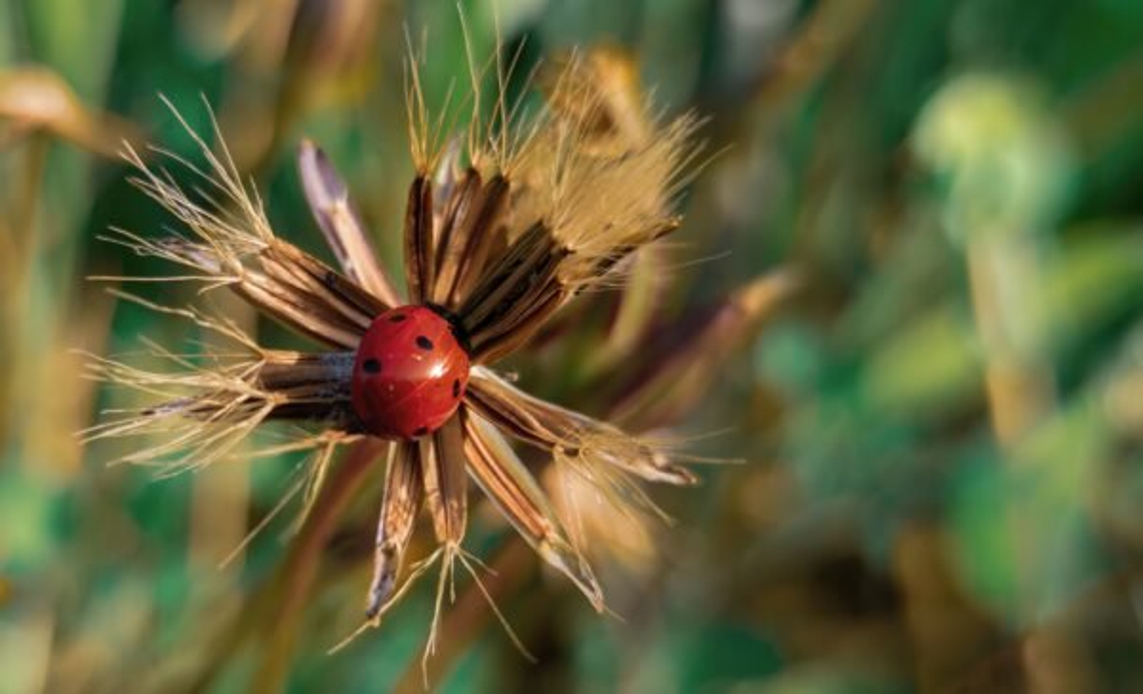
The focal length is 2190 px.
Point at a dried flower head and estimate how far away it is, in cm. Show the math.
Pixel: (429, 332)
Edges: (92, 435), (692, 149)
Size in the image = √((692 − 92)² + (435 − 149)²) = 665 px
Real size ≈ 3.2 cm
Distance = focal length × real size ÷ size in the image = 2190 × 3.2 ÷ 665 = 10.5 cm
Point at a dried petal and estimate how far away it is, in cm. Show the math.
Pixel: (568, 431)
Edges: (469, 389), (692, 483)
Size in the image = √((692 − 469)² + (483 − 389)²) = 242 px
Real size ≈ 1.2 cm
Distance = focal length × real size ÷ size in the image = 2190 × 1.2 ÷ 242 = 10.9 cm
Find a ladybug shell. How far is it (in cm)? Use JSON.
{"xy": [408, 374], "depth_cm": 9.8}
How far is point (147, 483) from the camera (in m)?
0.145
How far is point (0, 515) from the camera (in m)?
0.142
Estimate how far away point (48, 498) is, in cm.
14.4
